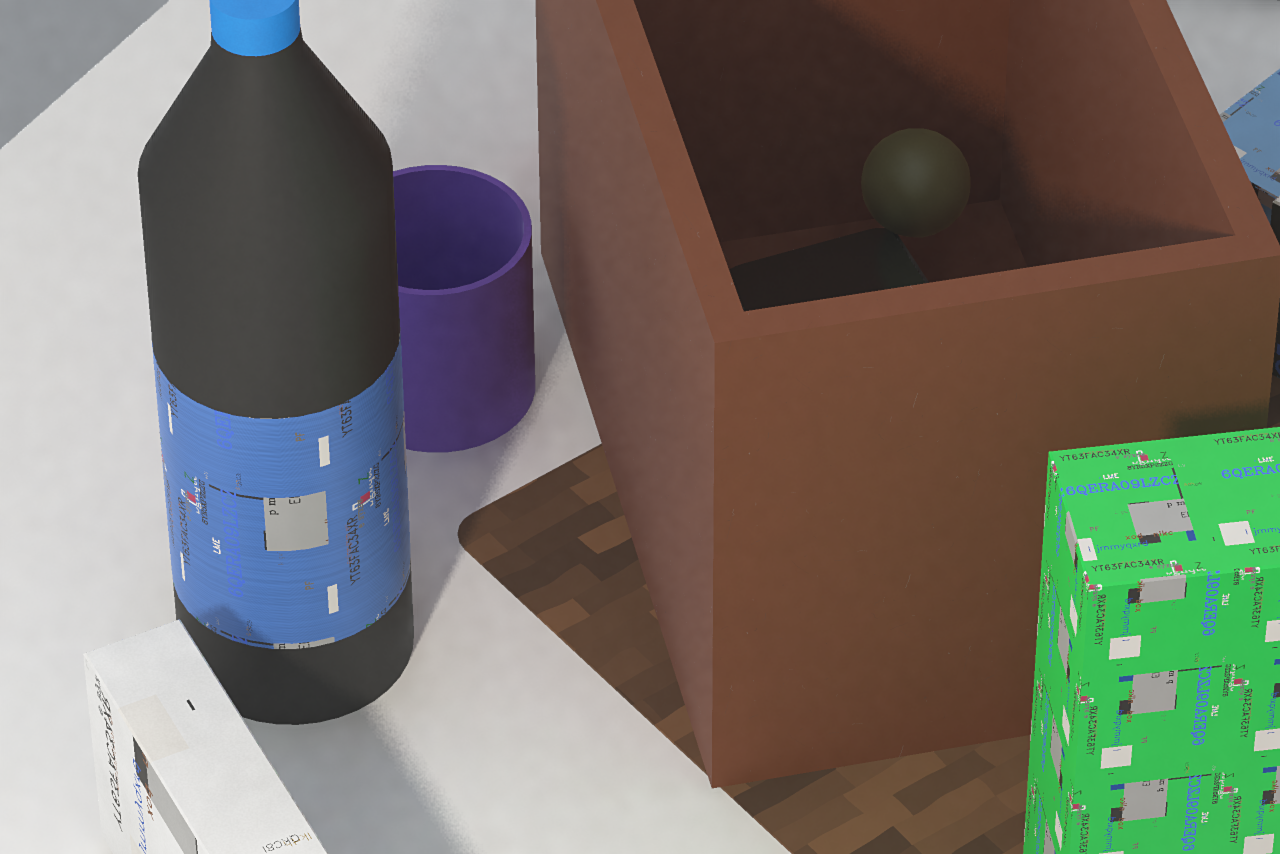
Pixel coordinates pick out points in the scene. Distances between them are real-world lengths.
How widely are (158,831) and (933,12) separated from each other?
48.3 cm

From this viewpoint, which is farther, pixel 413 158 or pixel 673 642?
pixel 413 158

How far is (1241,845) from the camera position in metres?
1.92

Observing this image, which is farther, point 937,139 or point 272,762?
point 937,139

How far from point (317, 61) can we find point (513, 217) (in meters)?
0.26

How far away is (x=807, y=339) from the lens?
1.90 m

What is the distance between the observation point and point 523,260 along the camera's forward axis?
2138mm

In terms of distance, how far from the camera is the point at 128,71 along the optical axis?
234.3 centimetres

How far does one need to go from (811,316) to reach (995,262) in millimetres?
356

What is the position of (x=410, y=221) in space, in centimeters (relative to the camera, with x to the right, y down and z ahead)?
(-8.9, -8.0, 218.8)

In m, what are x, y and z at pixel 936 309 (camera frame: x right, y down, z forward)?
(0.100, -0.040, 1.906)

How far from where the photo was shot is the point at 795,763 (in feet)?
6.71

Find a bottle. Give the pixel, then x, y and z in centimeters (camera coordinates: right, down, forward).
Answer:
(279, 373), at (-12.5, -1.9, 195.0)

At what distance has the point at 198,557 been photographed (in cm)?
202.9

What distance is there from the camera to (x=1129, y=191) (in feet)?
6.78

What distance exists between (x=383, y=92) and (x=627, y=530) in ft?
0.92

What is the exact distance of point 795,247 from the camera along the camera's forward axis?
7.399 ft

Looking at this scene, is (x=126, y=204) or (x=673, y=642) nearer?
(x=673, y=642)
